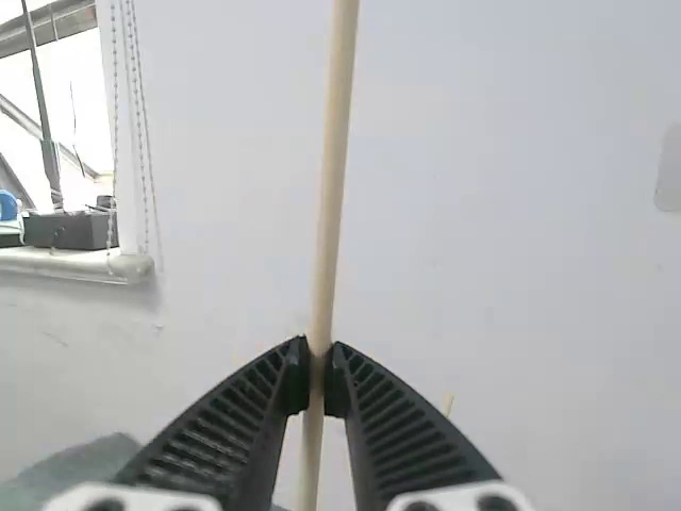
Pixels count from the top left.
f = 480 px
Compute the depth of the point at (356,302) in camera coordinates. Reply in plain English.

Looking through the camera, the point at (356,302) is about 442 millimeters away.

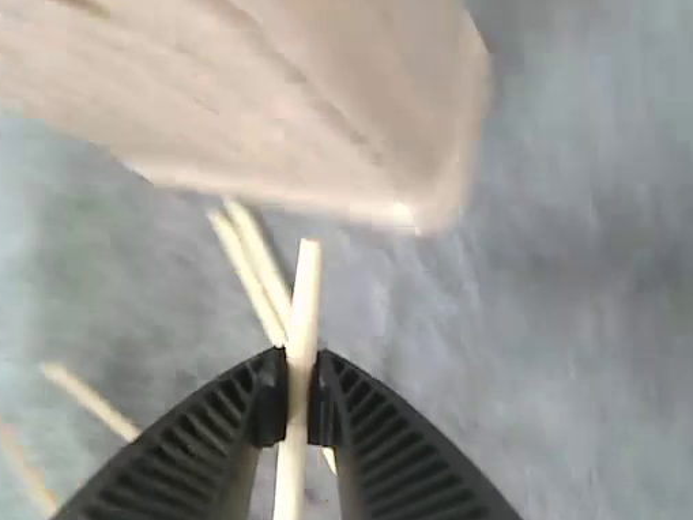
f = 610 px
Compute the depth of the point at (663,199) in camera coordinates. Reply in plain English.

Looking through the camera, the point at (663,199) is about 188 millimeters away.

